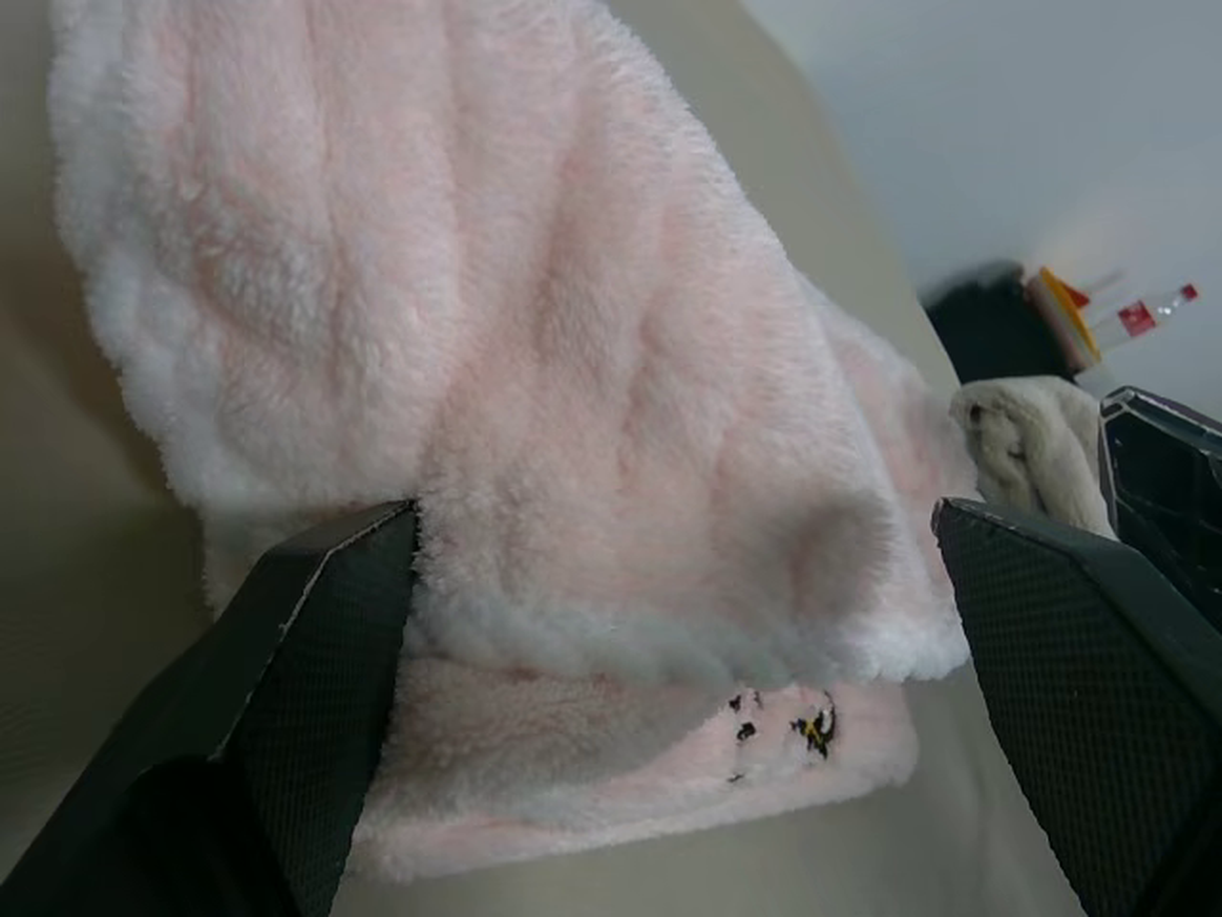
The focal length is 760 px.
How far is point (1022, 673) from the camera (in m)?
0.081
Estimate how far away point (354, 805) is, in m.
0.076
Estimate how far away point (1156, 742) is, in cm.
6.2
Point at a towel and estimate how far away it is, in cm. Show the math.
Position in the image: (533, 383)
Opposite edges: (199, 511), (786, 259)
Apparent size = sqrt((786 - 199)**2 + (511 - 259)**2) = 639 px
Actual size ~ 8.3 cm
Depth = focal length * actual size / apparent size = 760 * 8.3 / 639 = 9.9 cm
